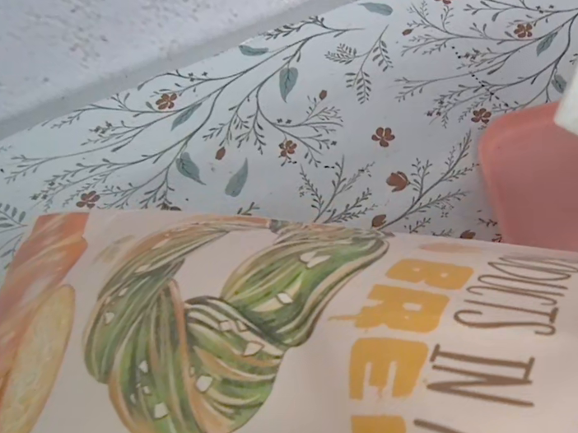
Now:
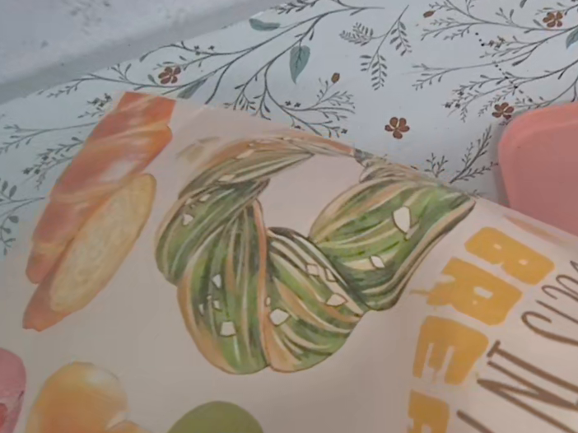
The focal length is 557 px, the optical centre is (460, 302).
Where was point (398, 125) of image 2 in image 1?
[384, 134]
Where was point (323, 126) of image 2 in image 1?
[314, 139]
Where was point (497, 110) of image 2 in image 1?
[476, 116]
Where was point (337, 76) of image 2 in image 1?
[324, 93]
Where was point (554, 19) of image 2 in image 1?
[524, 30]
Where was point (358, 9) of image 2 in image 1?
[341, 31]
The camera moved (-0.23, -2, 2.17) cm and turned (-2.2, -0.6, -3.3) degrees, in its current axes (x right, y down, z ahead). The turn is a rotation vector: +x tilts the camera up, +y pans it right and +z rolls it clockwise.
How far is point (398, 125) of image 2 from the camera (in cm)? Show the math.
Match in image 1: (384, 134)
Lens distortion: small, but non-square pixels can throw off triangulation
Estimated depth: about 38.5 cm
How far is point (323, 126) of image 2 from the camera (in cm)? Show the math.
Match in image 1: (314, 139)
Lens distortion: small, but non-square pixels can throw off triangulation
Estimated depth: about 38.6 cm
